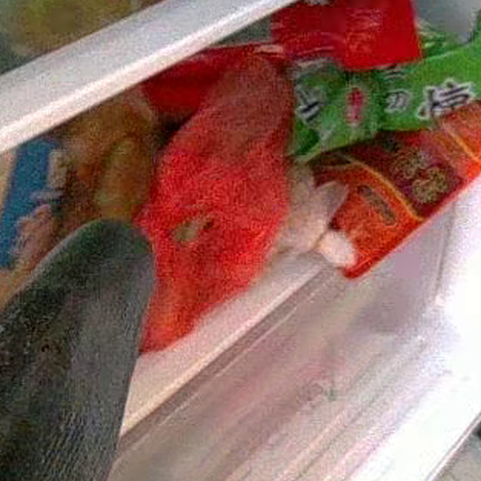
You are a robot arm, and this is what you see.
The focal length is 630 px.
Operator: Whats the length of the red bag at [212, 214]
In cm, please. Just the number.
Robot: 19.4
Operator: Give an estimate of the distance between the green packet at [343, 106] and the red bag at [212, 214]. In cm, please. Just the number.
Robot: 12.6
